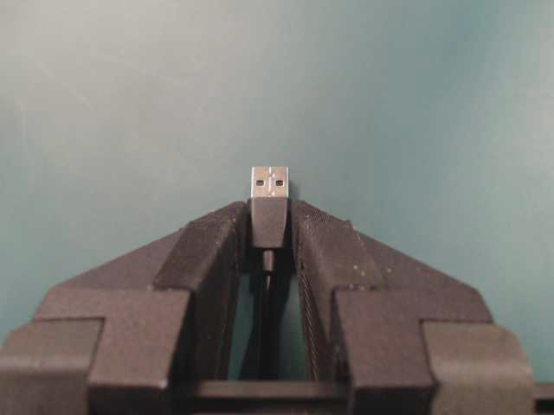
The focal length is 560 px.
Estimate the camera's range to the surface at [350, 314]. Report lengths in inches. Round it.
The surface at [350, 314] sits about 3 in away.
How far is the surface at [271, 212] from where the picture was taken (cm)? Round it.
It's 16 cm away.
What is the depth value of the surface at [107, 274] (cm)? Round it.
It's roughly 9 cm from the lens.
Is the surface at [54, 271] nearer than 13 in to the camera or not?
Yes.
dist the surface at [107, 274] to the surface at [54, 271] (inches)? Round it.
Straight line: 3 in.
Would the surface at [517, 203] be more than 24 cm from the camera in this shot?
No.
